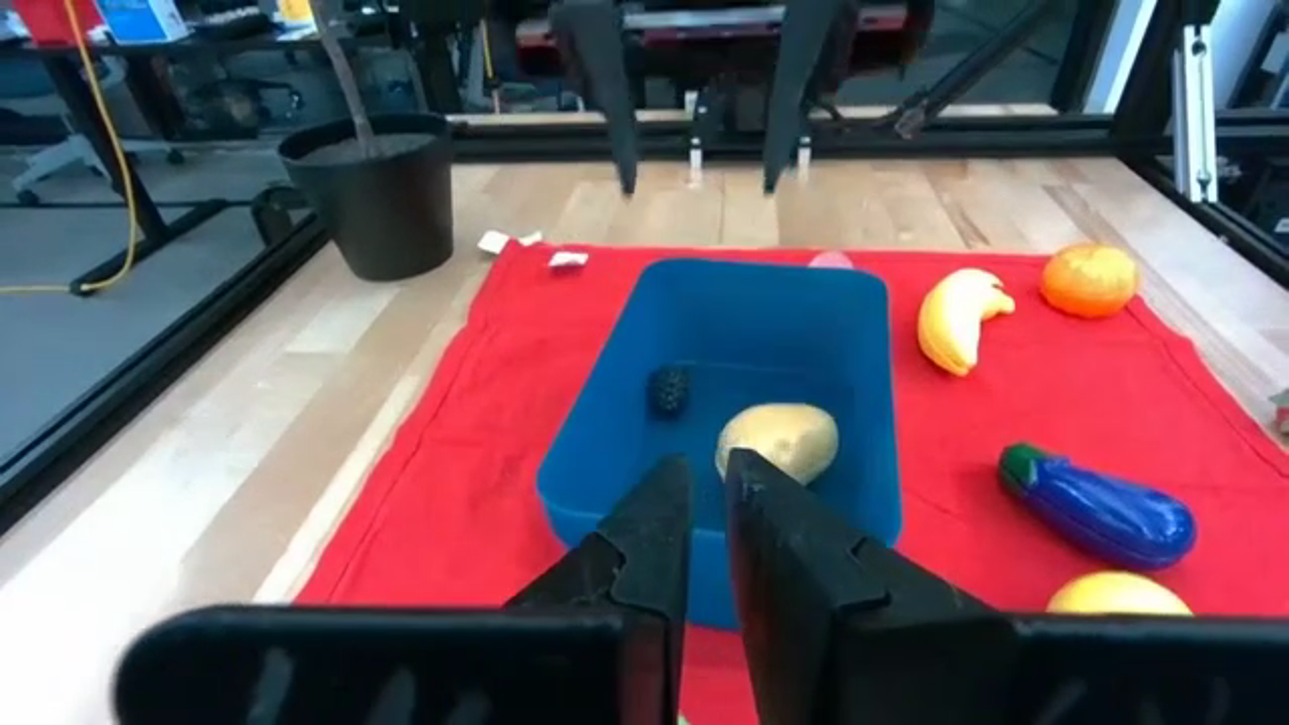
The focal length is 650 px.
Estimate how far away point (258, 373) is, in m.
0.41
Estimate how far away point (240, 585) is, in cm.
27.9
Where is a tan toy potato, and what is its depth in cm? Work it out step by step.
Location: (786, 431)
Opposite edges: (719, 437), (837, 446)
Size in pixels = √((837 - 719)² + (446 - 437)²) = 118 px
True size ≈ 5.2 cm
Distance = focal length × true size / size in pixels = 650 × 5.2 / 118 = 28.6 cm
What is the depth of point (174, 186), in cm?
301.4
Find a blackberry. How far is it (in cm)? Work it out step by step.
Location: (669, 379)
Opposite edges: (667, 365), (667, 417)
Size in pixels = 417 - 365 = 52 px
True size ≈ 2.8 cm
Distance = focal length × true size / size in pixels = 650 × 2.8 / 52 = 35.0 cm
